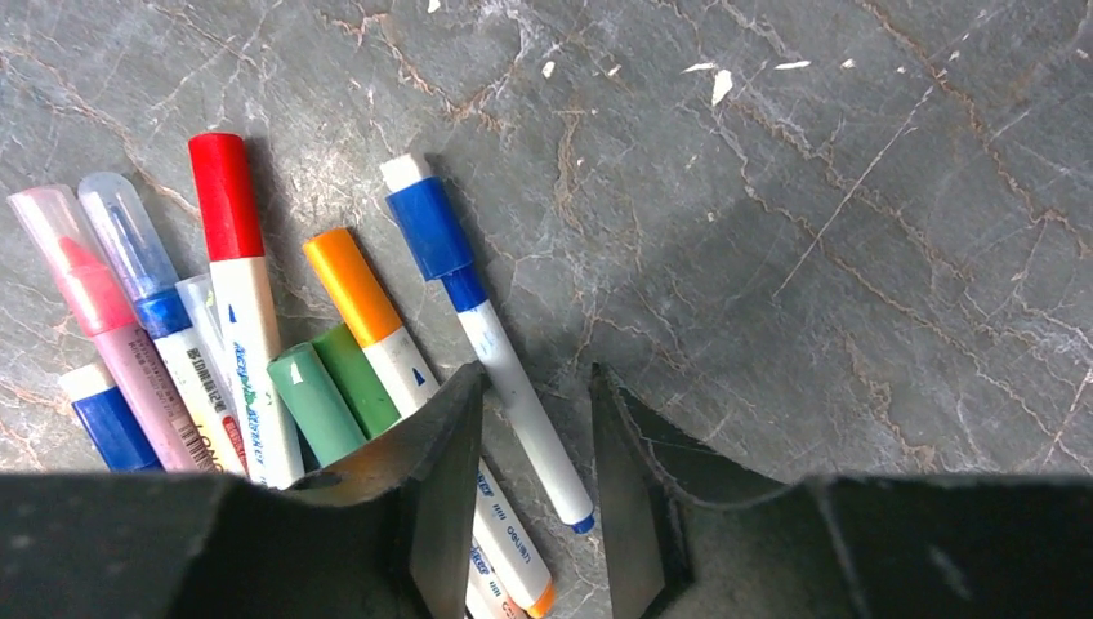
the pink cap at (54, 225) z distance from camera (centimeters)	13.9
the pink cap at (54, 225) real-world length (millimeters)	39
